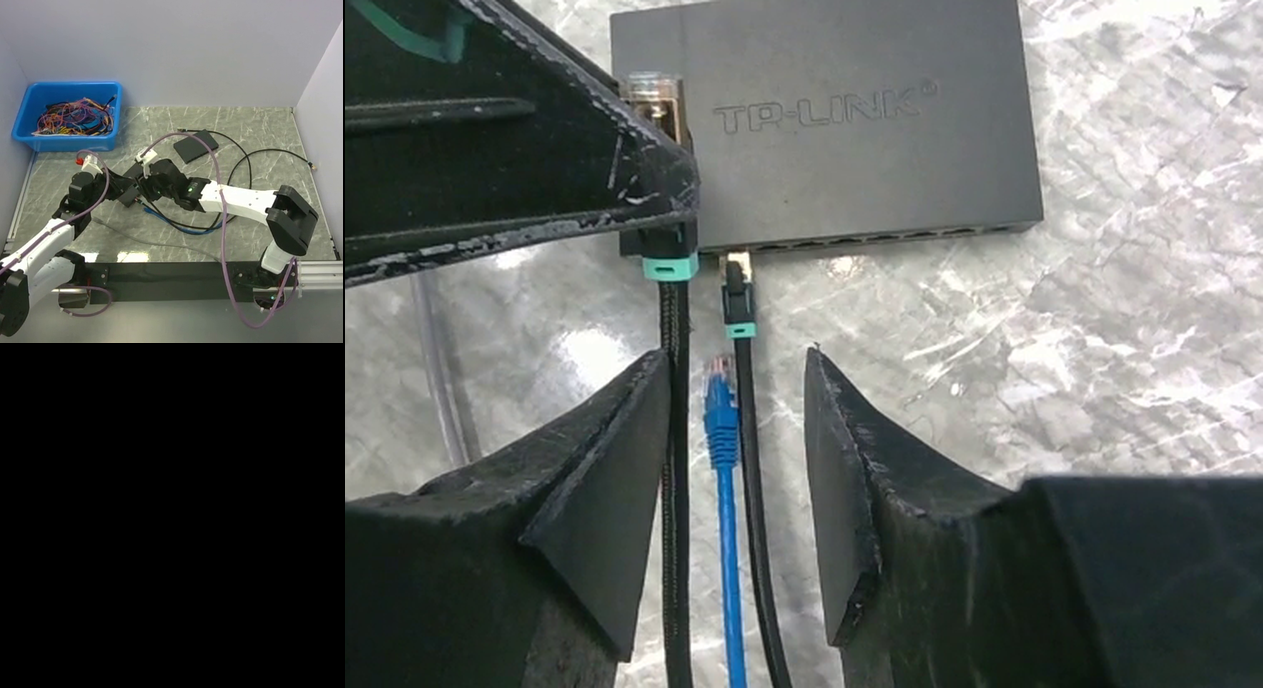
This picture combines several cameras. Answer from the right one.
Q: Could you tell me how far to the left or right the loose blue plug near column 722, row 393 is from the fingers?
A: 0.8 centimeters left
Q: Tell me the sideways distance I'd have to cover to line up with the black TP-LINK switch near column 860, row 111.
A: 4.4 centimeters right
